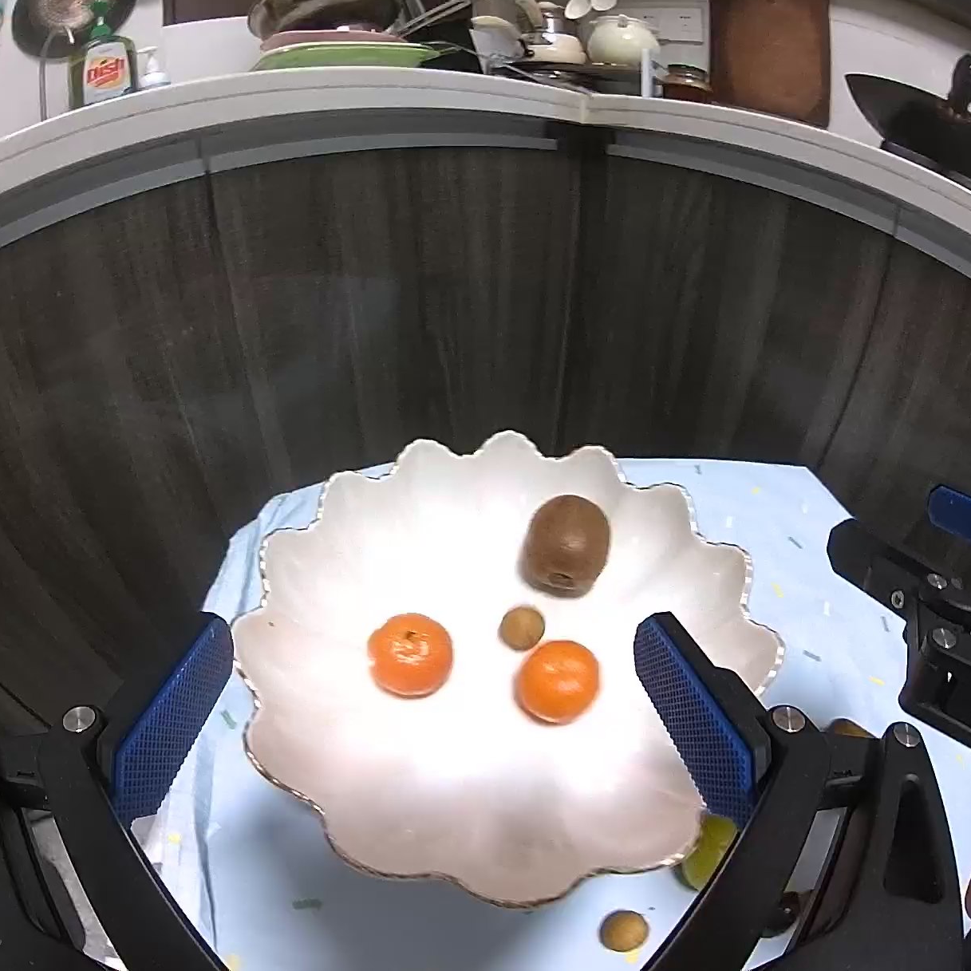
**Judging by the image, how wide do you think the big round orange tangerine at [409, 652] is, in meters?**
roughly 0.044 m

